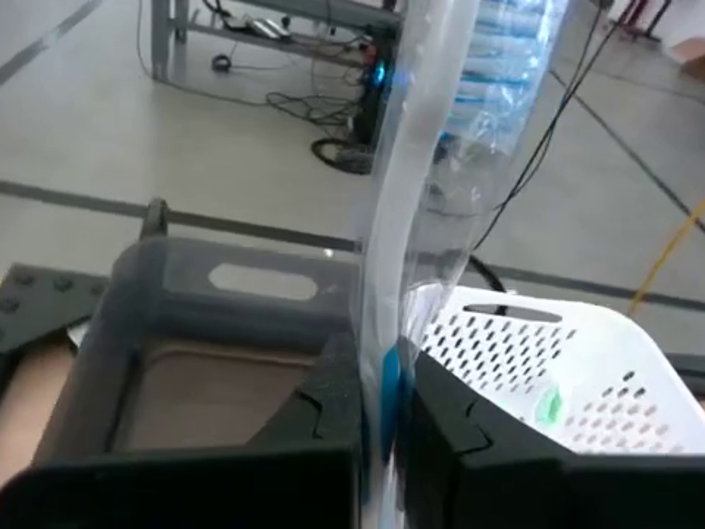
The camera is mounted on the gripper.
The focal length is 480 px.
Query: Is it the case that the surface at (259,329) is closer to the camera than the surface at (50,99)?
Result: yes
Query: is the surface at (234,348) behind the surface at (316,31) depth-wise
Result: no
